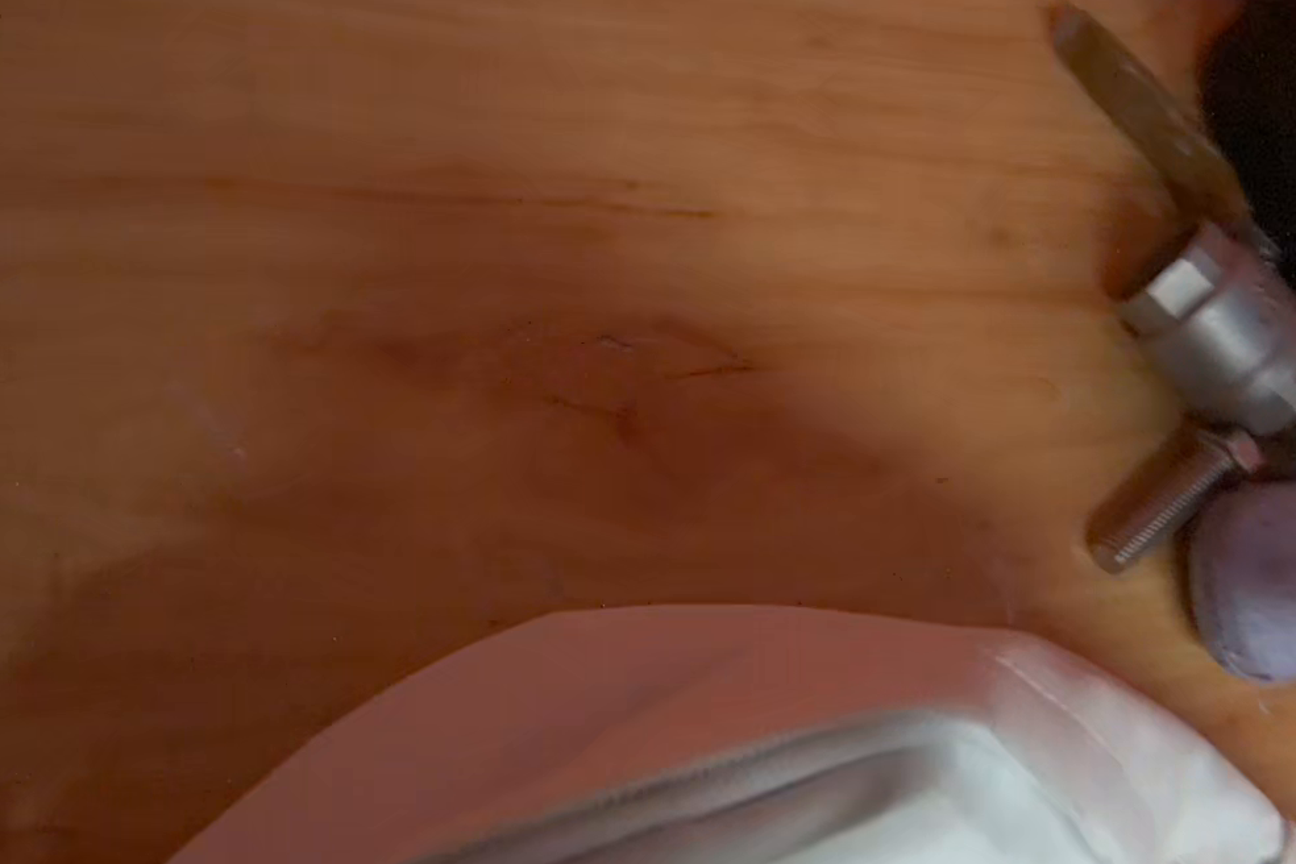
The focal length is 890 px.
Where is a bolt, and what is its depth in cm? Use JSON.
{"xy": [1215, 456], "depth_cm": 30.1}
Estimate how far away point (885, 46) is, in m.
0.296
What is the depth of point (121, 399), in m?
0.210
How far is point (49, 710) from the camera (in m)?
0.198
